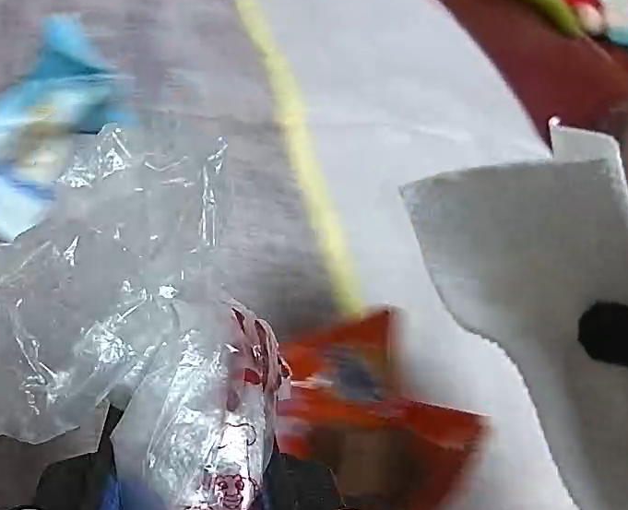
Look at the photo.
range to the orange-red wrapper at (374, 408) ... 0.200 m
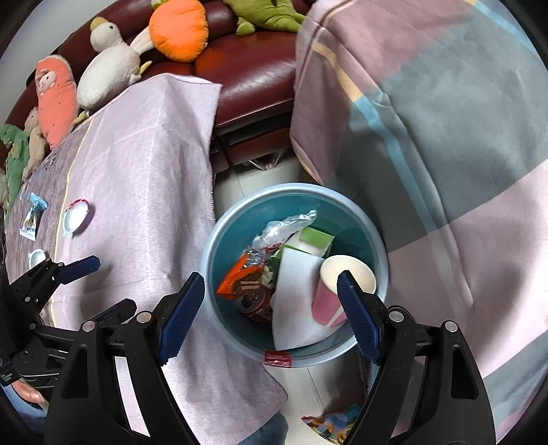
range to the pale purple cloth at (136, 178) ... 0.245 m
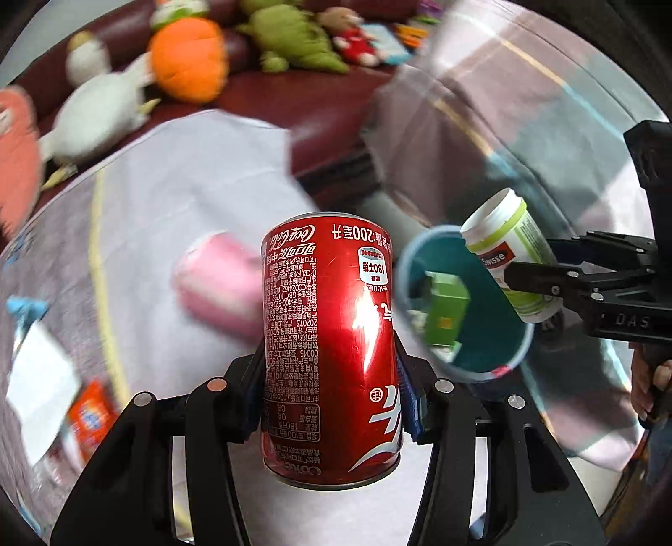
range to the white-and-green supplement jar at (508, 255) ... 0.132 m
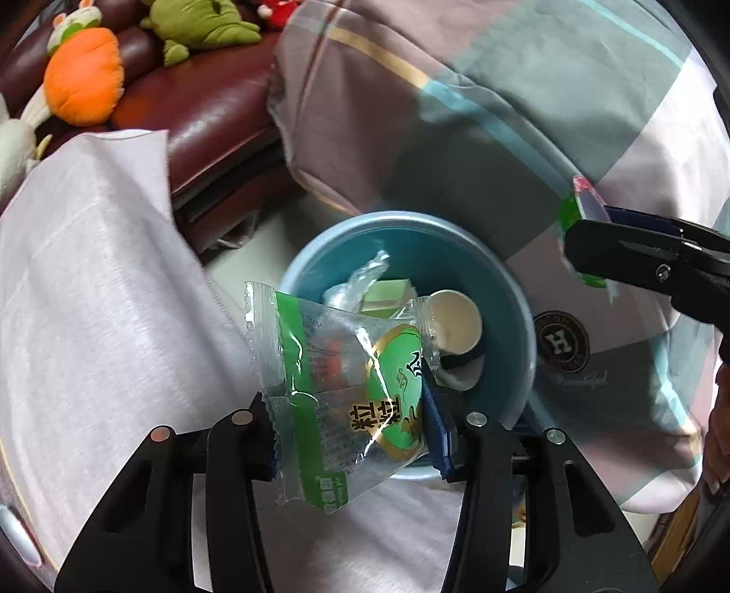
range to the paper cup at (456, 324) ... 0.292 m
